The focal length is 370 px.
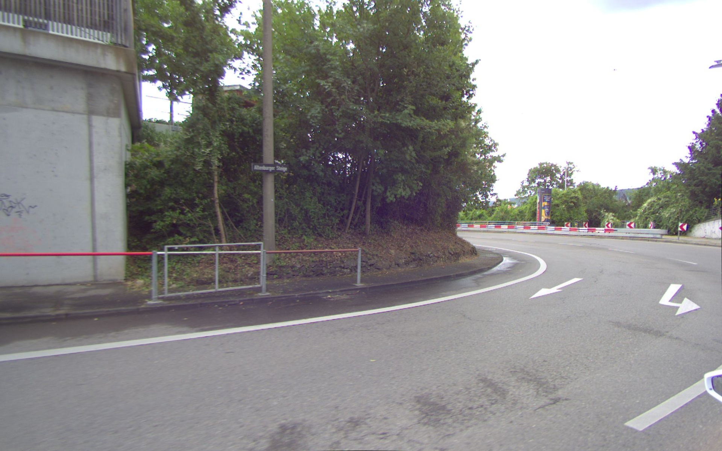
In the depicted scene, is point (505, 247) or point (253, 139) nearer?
point (253, 139)

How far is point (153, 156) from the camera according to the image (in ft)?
28.6

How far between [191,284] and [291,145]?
4536 millimetres

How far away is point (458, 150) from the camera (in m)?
17.3

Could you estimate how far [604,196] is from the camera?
164ft

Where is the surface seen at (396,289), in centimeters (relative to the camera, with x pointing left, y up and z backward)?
(-82, -148, -922)

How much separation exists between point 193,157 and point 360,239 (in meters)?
5.66

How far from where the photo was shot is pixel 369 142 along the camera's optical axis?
39.7ft

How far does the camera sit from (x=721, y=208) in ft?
89.5

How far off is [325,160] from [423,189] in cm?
642

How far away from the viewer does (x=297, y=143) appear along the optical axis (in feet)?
35.2

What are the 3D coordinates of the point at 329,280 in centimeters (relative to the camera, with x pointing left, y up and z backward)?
(88, -129, -947)

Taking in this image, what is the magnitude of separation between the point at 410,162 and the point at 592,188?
48006 millimetres

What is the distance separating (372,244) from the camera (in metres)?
12.7

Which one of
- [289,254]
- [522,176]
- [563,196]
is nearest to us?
[289,254]

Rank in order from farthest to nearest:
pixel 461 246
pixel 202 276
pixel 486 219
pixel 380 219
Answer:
pixel 486 219, pixel 461 246, pixel 380 219, pixel 202 276

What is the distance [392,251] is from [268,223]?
170 inches

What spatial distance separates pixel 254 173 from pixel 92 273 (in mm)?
4628

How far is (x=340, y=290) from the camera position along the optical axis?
8.98m

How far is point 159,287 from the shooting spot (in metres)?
7.61

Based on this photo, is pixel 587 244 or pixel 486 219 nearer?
pixel 587 244

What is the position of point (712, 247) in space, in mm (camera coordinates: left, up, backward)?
(-19311, -1012, -20526)

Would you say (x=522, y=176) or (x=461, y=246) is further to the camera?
(x=522, y=176)
